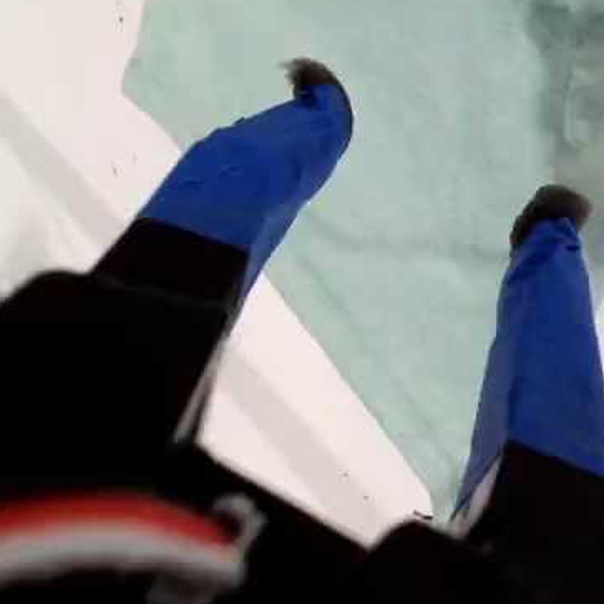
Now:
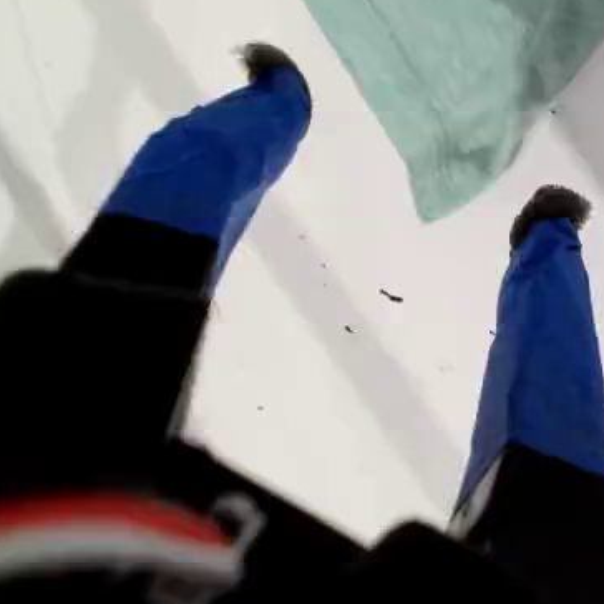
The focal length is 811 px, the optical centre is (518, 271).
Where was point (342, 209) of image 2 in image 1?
[374, 447]
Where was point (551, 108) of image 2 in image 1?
hidden
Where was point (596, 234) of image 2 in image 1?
hidden
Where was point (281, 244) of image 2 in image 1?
[330, 485]
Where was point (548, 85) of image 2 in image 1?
hidden
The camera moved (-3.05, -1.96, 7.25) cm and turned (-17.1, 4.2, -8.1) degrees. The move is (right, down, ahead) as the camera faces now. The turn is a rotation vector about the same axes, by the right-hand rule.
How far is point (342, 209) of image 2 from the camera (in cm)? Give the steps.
In image 1: (374, 447)
Lens distortion: small
Corrected for the turn = (374, 447) rotated by (17.1, -4.2, 8.1) degrees = (308, 177)
Shift in x = 308 − 342 = -34 px
Pixels from centre = 308 − 518 = -210 px
Depth = (focal length × move right − pixels from centre × move ahead) ÷ shift = (811 × (-3.05) − (-210) × 7.25) ÷ (-34) = (-2473.55 − (-1522.5)) ÷ (-34) = -951.05 ÷ (-34) = 28.0 cm
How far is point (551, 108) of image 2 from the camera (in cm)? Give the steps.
In image 1: hidden, so can't triangulate
Depth ≈ 22.3 cm
